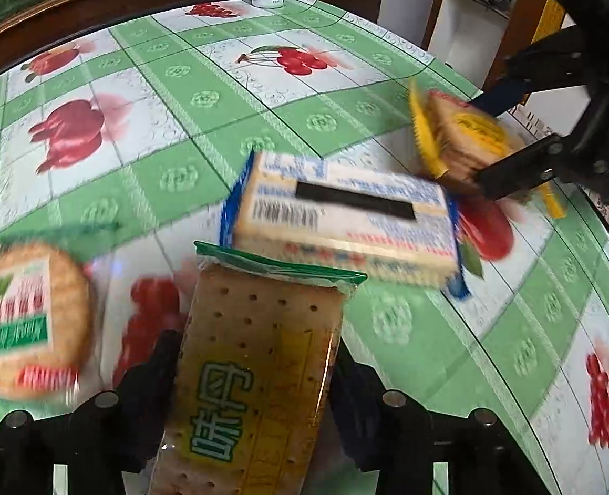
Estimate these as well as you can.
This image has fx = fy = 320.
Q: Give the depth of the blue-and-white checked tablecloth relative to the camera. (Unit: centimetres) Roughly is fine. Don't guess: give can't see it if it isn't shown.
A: can't see it
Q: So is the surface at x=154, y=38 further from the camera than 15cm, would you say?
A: yes
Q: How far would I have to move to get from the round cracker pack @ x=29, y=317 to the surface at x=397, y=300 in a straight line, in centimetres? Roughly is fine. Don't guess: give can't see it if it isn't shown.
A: around 16cm
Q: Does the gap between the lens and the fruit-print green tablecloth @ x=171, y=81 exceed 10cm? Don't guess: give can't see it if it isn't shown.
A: yes
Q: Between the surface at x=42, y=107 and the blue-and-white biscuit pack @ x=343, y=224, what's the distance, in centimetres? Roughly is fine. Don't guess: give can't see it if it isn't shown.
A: around 27cm
